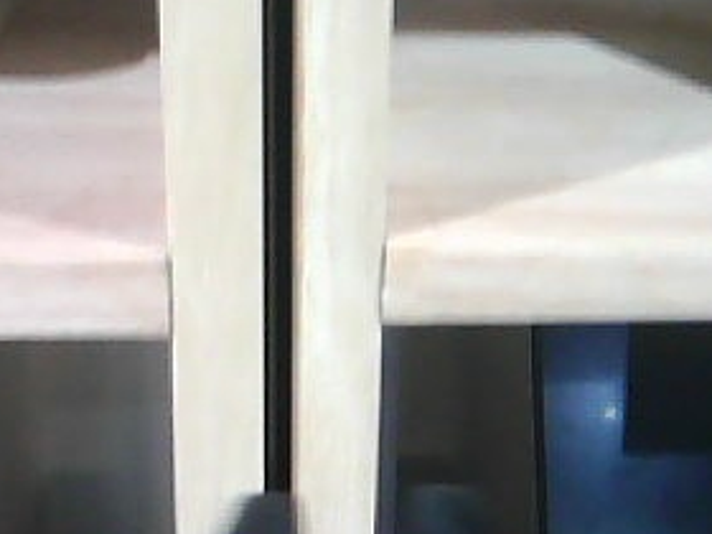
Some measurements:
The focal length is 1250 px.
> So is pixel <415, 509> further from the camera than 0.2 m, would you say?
No.
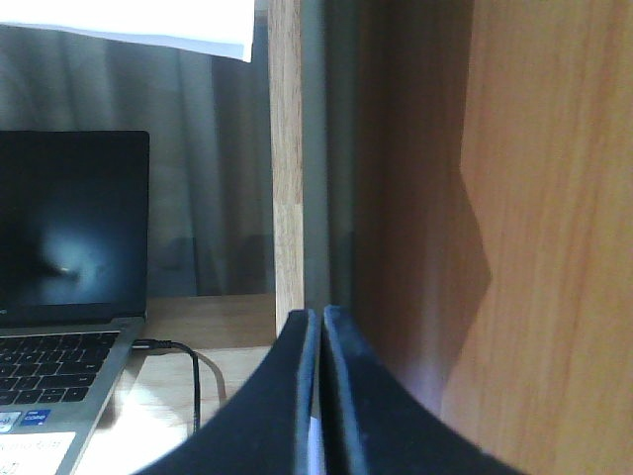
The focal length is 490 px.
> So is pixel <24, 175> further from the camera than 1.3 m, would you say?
No.
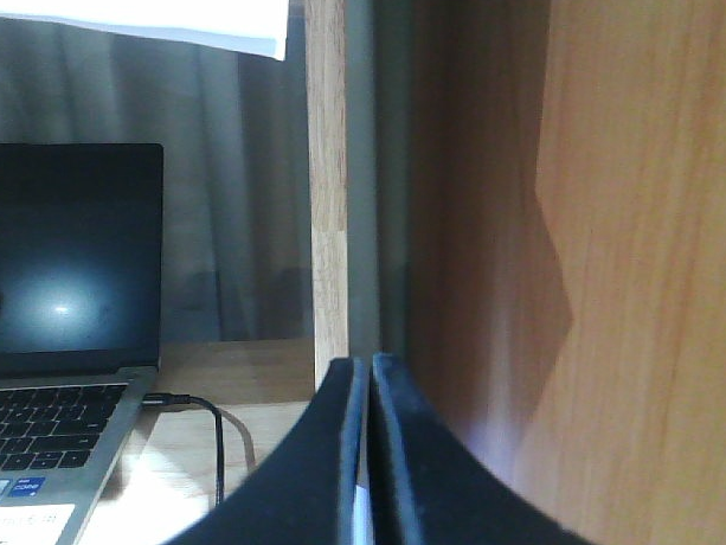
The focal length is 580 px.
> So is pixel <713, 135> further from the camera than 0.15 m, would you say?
Yes.
